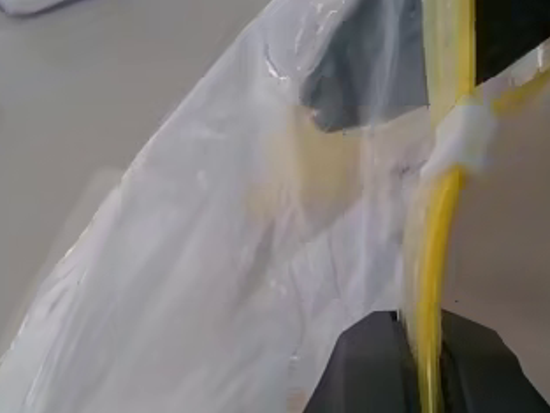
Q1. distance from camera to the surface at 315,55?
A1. about 15.0 cm

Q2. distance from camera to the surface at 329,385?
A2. about 7.4 cm

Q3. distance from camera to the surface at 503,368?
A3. about 7.1 cm

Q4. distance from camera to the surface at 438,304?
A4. about 7.8 cm

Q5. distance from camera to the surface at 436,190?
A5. about 8.3 cm

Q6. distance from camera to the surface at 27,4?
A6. about 47.9 cm

